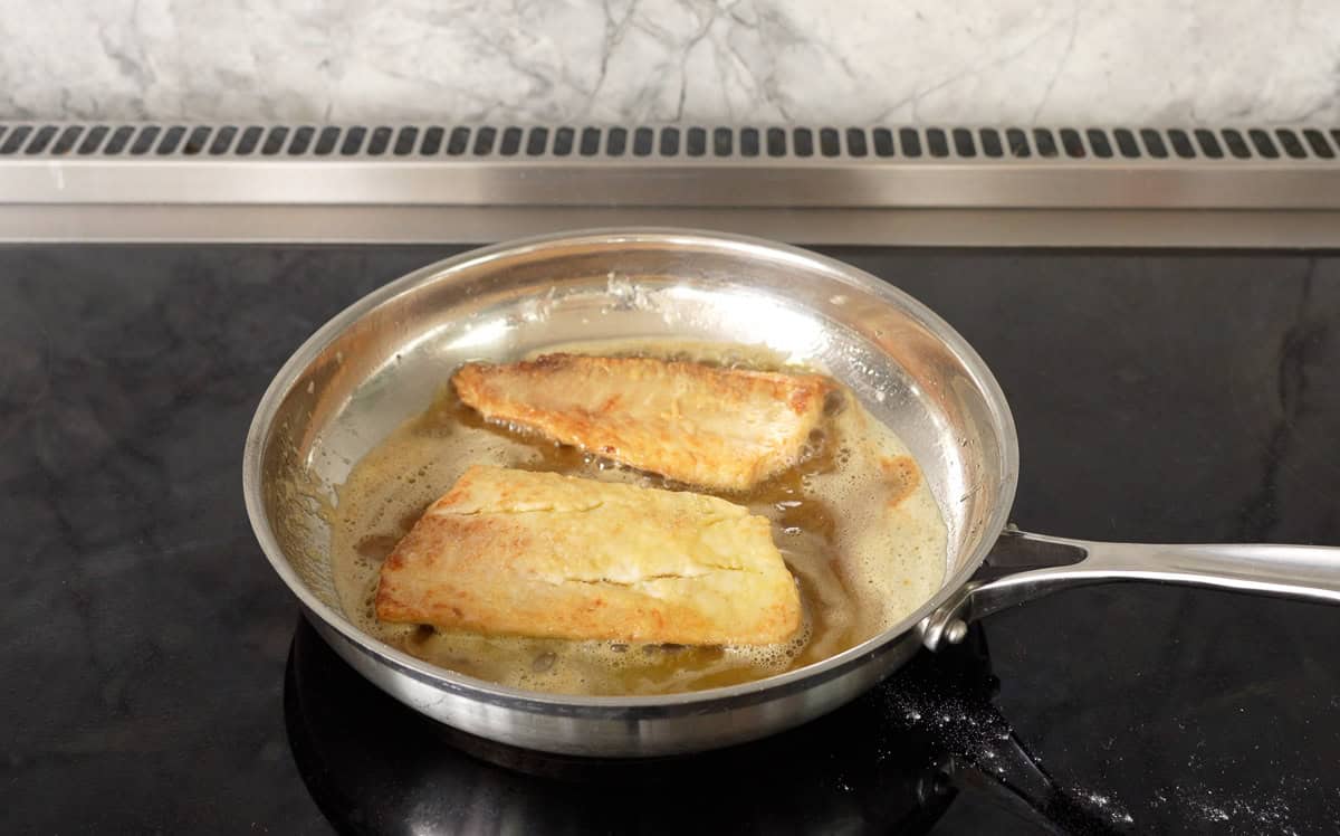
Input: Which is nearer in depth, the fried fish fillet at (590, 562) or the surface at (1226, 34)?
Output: the fried fish fillet at (590, 562)
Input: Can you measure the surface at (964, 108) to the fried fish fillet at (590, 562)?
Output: 33.9 cm
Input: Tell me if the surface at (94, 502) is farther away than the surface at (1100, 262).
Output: no
